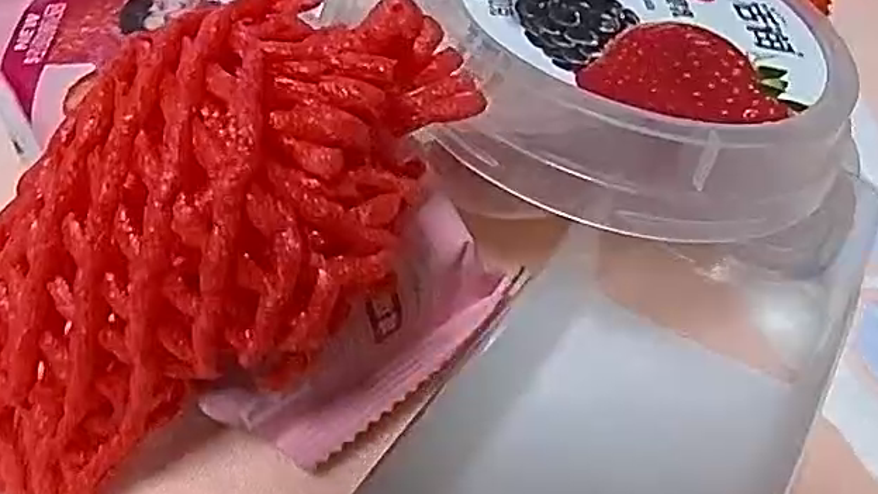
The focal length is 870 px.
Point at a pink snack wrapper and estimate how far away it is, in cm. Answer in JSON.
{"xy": [394, 342], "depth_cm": 15.4}
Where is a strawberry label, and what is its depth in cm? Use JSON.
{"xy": [676, 31], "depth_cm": 15.0}
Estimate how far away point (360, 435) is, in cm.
16.1
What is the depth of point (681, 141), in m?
0.132
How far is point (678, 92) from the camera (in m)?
0.138
